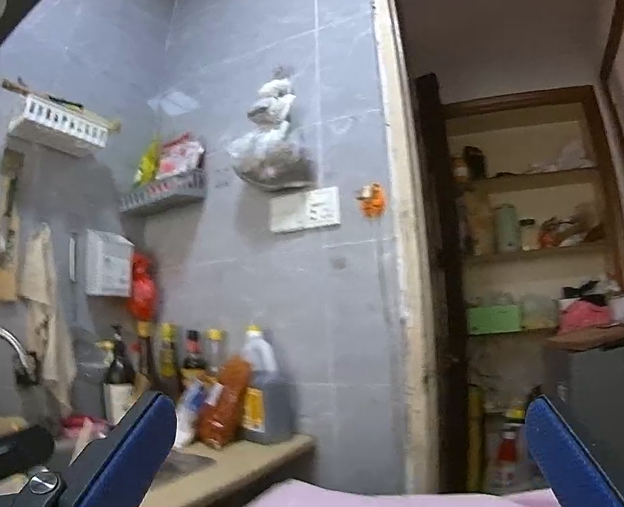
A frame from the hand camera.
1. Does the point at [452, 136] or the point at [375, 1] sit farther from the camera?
The point at [452, 136]
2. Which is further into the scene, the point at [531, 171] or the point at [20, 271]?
The point at [531, 171]
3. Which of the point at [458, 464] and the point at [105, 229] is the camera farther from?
The point at [458, 464]
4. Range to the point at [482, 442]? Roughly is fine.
6 feet
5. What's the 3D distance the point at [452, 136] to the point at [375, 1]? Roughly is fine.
4 feet
